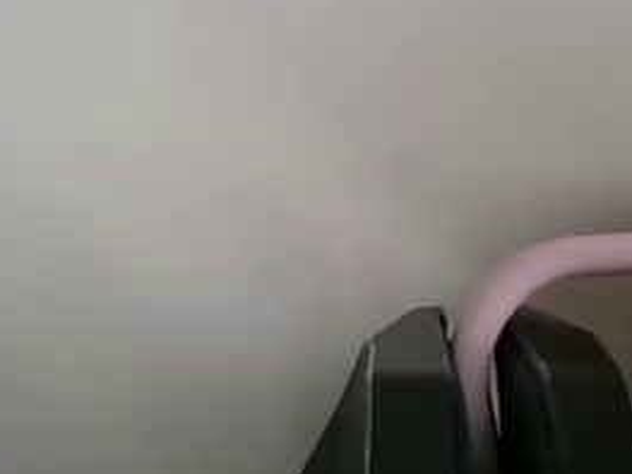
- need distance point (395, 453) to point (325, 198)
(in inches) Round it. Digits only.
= 2
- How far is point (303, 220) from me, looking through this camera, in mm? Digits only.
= 117
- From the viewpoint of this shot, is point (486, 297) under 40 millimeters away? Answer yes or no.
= no
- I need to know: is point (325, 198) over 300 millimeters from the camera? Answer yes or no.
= no
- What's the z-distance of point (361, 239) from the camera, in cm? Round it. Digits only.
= 12
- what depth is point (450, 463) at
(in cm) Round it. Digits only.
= 6
